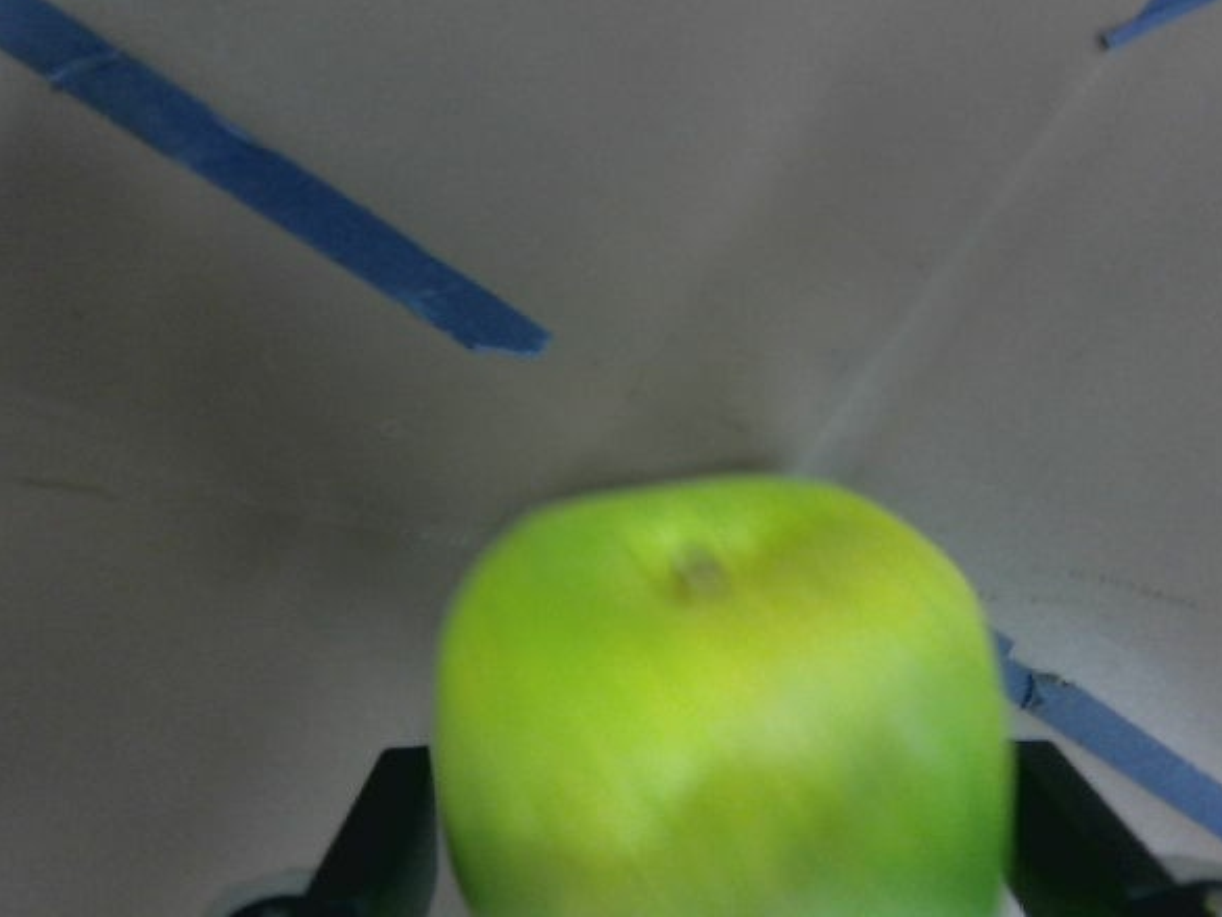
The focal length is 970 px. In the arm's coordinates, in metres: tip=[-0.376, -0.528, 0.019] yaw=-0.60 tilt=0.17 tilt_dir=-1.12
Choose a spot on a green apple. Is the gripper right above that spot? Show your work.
Green apple: at (723, 719)
Spot straight below the gripper: (711, 766)
Gap right in the picture ~ 0.000 m
Gap up in the picture ~ 0.017 m
Picture right, in the arm's axes = (cos(yaw), sin(yaw)) = (cos(-0.60), sin(-0.60)) = (0.825, -0.565)
Picture up, in the arm's axes = (-sin(yaw), cos(yaw)) = (0.565, 0.825)
Move = gap right * picture right + gap up * picture up = 0.000 * (0.825, -0.565) + 0.017 * (0.565, 0.825) = (0.010, 0.014) m
New position = tip + move = (-0.376, -0.528) + (0.010, 0.014) = (-0.366, -0.514) m
Length of the move = sqrt(0.010**2 + 0.014**2) = 0.017 m
Lined up (within 0.02 m)? 0.017 < 0.02, so yes
